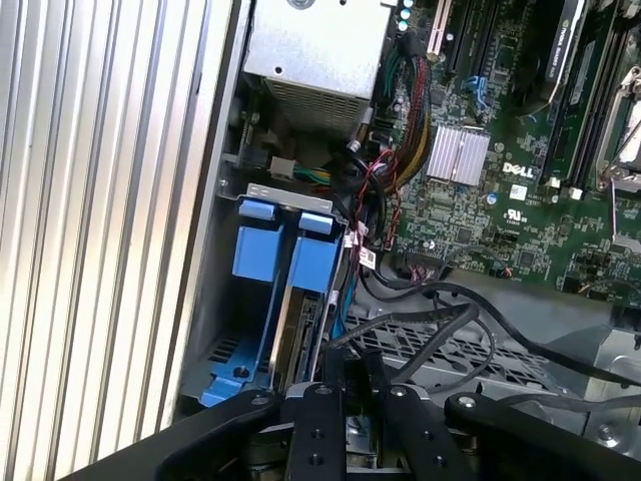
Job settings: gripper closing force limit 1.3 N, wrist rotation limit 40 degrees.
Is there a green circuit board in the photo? Yes, there is
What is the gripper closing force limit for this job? 1.3 N
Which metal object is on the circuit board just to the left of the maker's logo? A silver finned heat sink
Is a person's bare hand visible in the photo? No, none visible
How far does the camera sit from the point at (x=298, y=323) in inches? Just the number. 8.4
